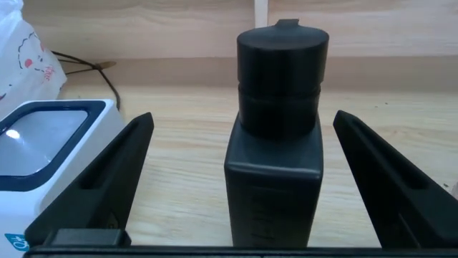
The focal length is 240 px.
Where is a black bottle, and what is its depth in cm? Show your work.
Location: (278, 143)
Opposite edges: (231, 131), (320, 135)
Apparent size = √((320 - 231)² + (135 - 131)²) = 89 px
Real size ≈ 3.3 cm
Distance = focal length · real size / apparent size = 240 · 3.3 / 89 = 8.9 cm
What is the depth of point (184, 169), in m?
0.223
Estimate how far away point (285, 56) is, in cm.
6.6
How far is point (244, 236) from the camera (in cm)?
10.1
